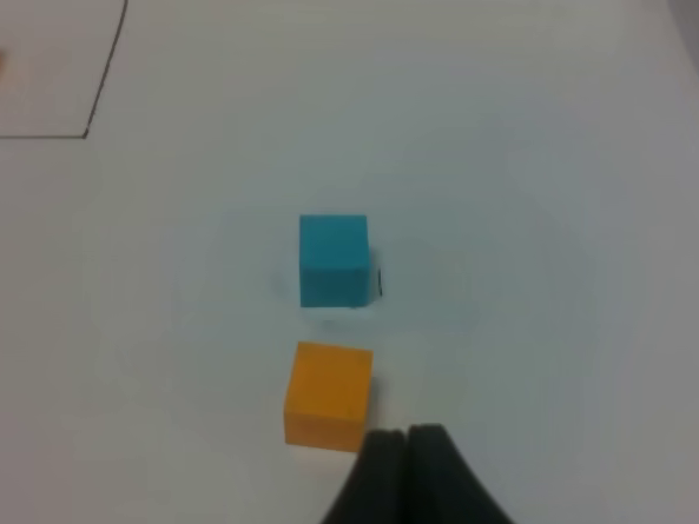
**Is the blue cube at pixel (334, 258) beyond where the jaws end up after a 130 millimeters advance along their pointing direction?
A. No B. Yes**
B.

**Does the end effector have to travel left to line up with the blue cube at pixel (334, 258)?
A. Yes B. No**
A.

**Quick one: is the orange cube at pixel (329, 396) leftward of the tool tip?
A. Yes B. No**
A.

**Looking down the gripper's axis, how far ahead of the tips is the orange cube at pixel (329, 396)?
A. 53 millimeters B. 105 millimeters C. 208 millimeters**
C.

